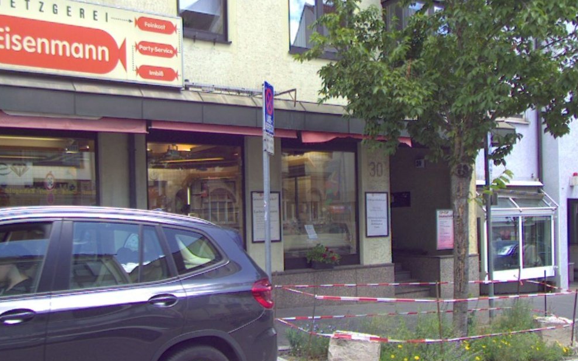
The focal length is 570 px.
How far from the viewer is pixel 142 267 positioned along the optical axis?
4.54 metres

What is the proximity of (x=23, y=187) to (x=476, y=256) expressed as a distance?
11079 millimetres

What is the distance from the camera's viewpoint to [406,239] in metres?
15.1

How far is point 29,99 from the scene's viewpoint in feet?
23.2

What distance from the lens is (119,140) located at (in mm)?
8834

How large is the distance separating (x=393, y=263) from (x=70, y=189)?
27.1ft

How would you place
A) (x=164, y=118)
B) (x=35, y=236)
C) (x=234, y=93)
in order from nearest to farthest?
1. (x=35, y=236)
2. (x=164, y=118)
3. (x=234, y=93)

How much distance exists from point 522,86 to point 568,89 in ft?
3.46

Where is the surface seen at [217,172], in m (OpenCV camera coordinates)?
(-2.00, -0.22, 15.87)

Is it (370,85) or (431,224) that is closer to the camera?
(370,85)

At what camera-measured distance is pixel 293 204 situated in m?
13.7

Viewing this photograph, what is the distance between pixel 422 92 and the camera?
7413mm

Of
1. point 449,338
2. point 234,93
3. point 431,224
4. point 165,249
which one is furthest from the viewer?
point 431,224

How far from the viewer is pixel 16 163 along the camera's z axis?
13.5 meters

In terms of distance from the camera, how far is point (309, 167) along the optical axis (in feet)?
43.0

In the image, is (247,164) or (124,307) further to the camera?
(247,164)

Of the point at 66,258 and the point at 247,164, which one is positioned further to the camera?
the point at 247,164

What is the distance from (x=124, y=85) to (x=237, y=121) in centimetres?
186

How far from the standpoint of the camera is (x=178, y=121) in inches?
329

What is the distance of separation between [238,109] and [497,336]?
4.70 m

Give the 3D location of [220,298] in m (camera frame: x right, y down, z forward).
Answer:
(-0.52, 0.87, 4.33)

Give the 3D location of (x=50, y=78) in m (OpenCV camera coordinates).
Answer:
(-3.14, -1.30, 7.32)

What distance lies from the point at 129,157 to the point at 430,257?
7.43 m
